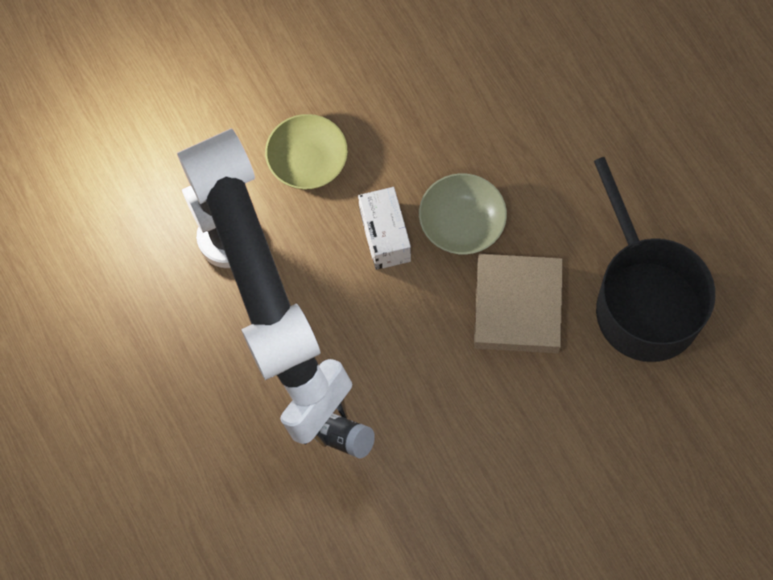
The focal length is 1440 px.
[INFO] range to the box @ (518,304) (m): 2.62
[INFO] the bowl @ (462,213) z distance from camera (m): 2.72
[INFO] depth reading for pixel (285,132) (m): 2.76
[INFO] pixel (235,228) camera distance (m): 2.14
